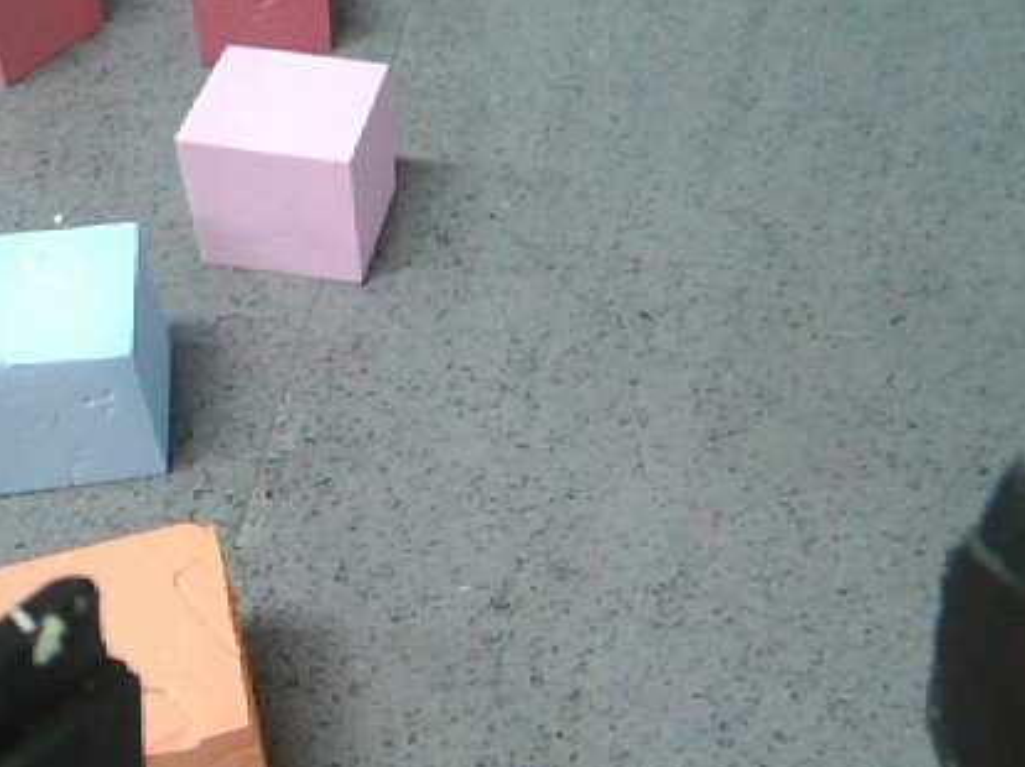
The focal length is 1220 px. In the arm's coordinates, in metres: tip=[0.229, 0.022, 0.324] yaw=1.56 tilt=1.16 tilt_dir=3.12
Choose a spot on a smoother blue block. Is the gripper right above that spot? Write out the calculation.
Smoother blue block: pixel (48, 357)
Spot straight below the gripper: below the picture
Error right in the picture ~ -0.135 m
Error up in the picture ~ 0.187 m
Picture right, in the arm's axes = (cos(yaw), sin(yaw)) = (cos(1.56), sin(1.56)) = (0.011, 1.000)
Picture up, in the arm's axes = (-sin(yaw), cos(yaw)) = (-1.000, 0.011)
Move = error right * picture right + error up * picture up = -0.135 * (0.011, 1.000) + 0.187 * (-1.000, 0.011) = (-0.188, -0.133) m
New position = tip + move = (0.229, 0.022) + (-0.188, -0.133) = (0.041, -0.111) m
Distance to move = sqrt((-0.188)**2 + (-0.133)**2) = 0.230 m
Lined up (within 0.02 m)? 0.230 >= 0.02, so no
